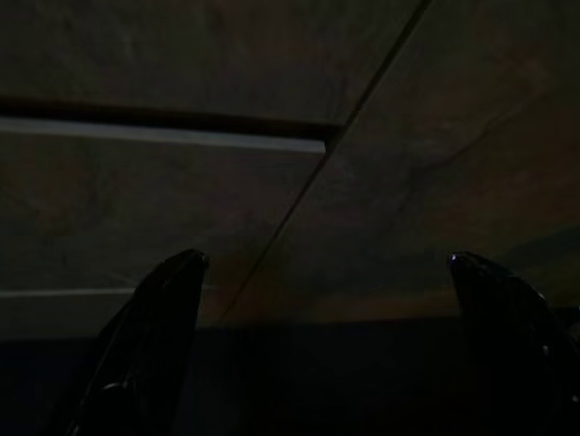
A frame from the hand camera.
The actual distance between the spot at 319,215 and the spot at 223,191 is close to 7.4 centimeters.
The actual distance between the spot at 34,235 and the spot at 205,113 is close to 16.3 centimeters.
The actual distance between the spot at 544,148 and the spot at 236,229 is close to 19.2 centimeters.
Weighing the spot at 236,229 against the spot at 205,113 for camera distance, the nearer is the spot at 205,113.
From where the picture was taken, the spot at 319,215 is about 27.4 centimeters away.
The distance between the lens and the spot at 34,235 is 25.7 centimeters.
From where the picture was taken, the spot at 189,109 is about 16.5 centimeters away.
